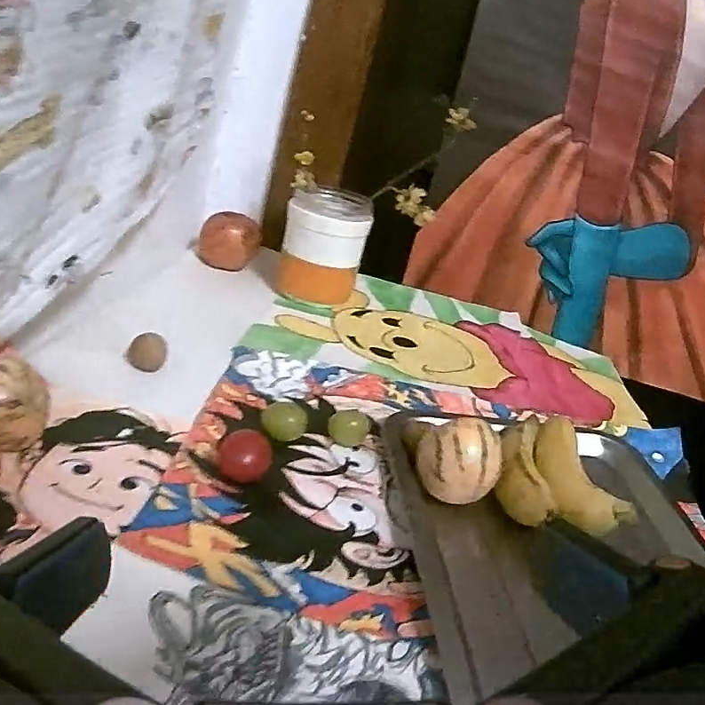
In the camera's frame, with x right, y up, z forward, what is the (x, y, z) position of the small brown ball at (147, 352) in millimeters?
[-117, 8, 441]

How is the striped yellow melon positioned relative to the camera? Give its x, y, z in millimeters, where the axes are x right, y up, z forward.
[78, -54, 360]

